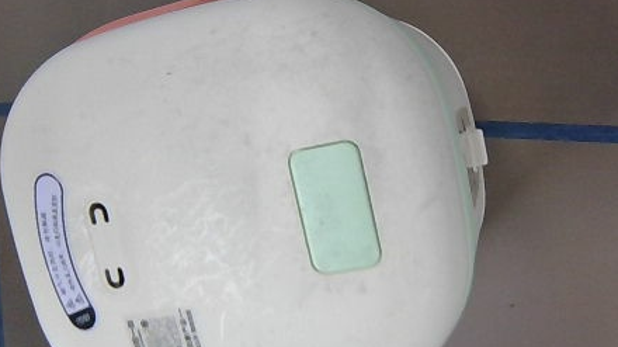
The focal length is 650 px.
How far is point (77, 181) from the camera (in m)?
0.250
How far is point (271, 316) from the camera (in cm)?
23.8
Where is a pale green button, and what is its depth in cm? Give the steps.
Position in the image: (327, 172)
Opposite edges: (321, 145), (348, 270)
Size in the image = sqrt((348 - 321)^2 + (270 - 145)^2) = 128 px
True size: about 4.5 cm
Depth = focal length * true size / size in the image = 650 * 4.5 / 128 = 22.9 cm
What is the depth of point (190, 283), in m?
0.243
